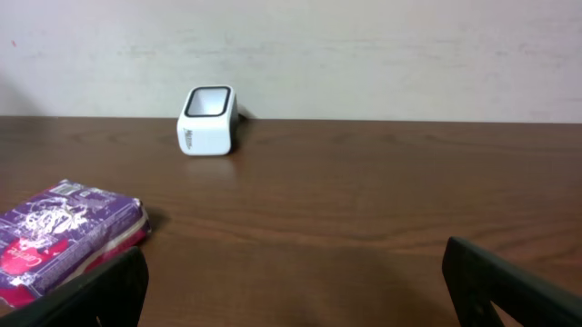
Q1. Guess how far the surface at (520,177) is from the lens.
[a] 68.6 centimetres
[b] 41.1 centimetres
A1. b

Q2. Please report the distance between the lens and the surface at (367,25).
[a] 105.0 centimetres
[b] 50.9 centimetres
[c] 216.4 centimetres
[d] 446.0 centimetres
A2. b

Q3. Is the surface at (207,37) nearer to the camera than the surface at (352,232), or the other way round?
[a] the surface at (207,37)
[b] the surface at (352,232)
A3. b

